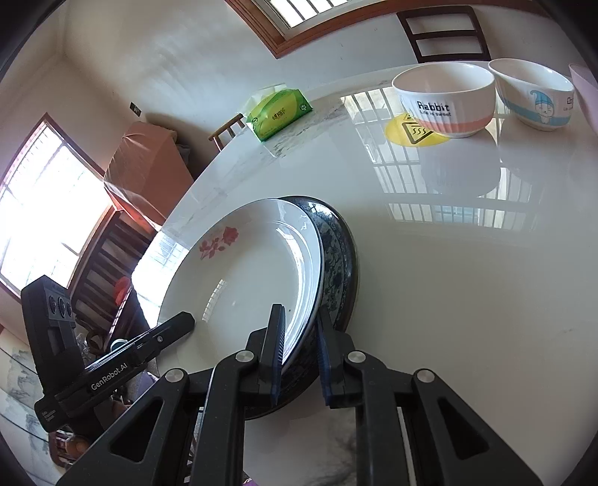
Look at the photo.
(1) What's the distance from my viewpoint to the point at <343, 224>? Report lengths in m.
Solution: approximately 0.147 m
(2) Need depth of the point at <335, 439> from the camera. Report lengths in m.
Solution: approximately 0.103 m
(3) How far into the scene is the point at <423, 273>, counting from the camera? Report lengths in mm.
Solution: approximately 134 mm
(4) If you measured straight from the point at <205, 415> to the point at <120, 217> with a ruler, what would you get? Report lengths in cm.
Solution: approximately 292.0 cm
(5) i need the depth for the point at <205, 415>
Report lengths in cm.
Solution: approximately 4.8 cm
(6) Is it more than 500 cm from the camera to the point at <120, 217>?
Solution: no
